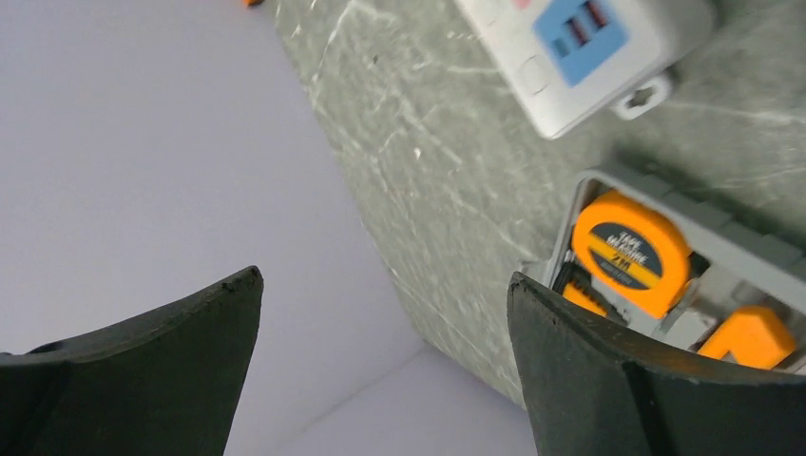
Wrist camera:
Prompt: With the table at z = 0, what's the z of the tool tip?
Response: 14.7 cm

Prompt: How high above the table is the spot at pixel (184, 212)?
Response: 22.6 cm

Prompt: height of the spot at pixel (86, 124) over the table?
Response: 27.1 cm

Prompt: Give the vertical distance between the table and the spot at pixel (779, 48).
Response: 0.0 cm

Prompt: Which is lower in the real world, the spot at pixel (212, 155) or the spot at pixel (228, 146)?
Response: the spot at pixel (228, 146)

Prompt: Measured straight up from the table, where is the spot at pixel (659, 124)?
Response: 0.0 cm

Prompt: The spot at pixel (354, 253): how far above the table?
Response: 3.6 cm

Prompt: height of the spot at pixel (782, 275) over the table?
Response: 2.2 cm

